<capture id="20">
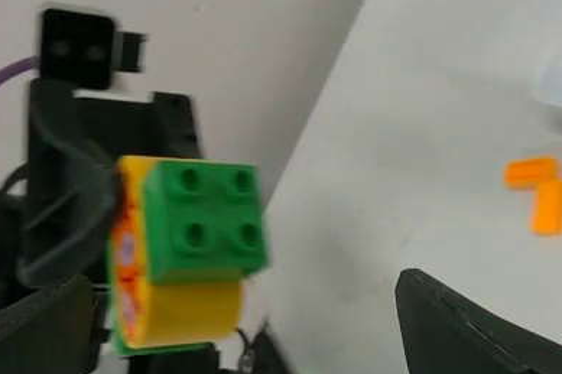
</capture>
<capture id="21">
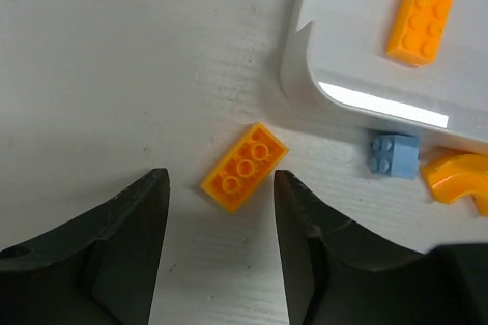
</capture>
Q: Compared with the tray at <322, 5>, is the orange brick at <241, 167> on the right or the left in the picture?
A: left
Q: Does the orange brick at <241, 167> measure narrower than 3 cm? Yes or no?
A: yes
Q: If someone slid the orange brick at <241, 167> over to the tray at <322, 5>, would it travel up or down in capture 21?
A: up
